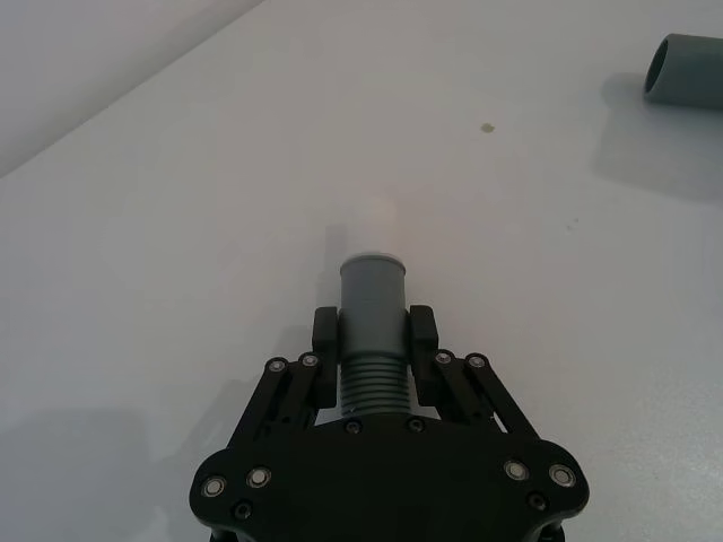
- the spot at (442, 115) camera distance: 24 centimeters
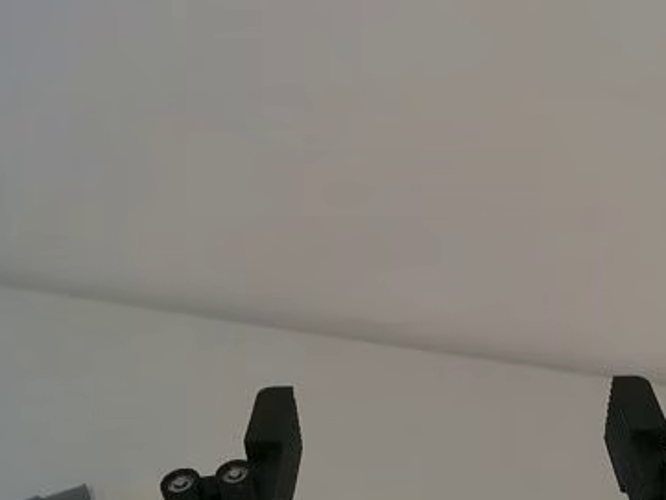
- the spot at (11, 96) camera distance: 55 centimeters
